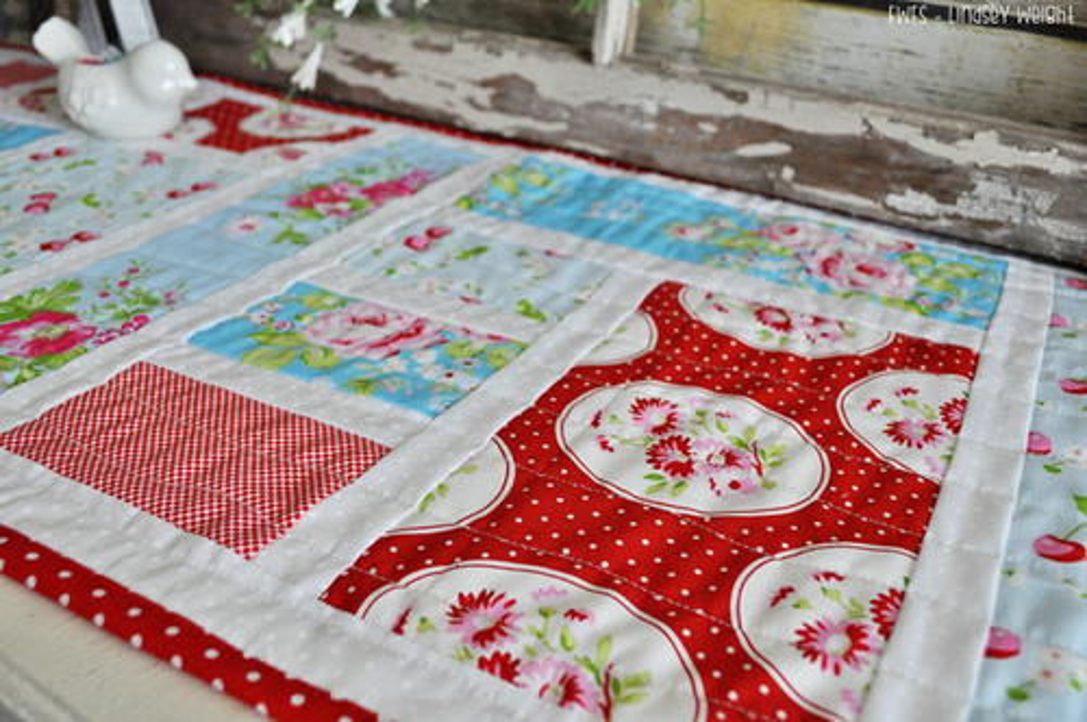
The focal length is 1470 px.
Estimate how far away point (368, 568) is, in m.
0.391
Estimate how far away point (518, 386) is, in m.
0.457
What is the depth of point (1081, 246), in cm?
54.4
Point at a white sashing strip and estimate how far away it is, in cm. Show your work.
Position in the image: (444, 446)
Opposite edges: (283, 577), (648, 281)
Size in pixels = sqrt((648 - 283)^2 + (577 - 281)^2) = 470 px
True size ≈ 13.6 cm
Distance = focal length * true size / size in pixels = 1470 * 13.6 / 470 = 42.5 cm
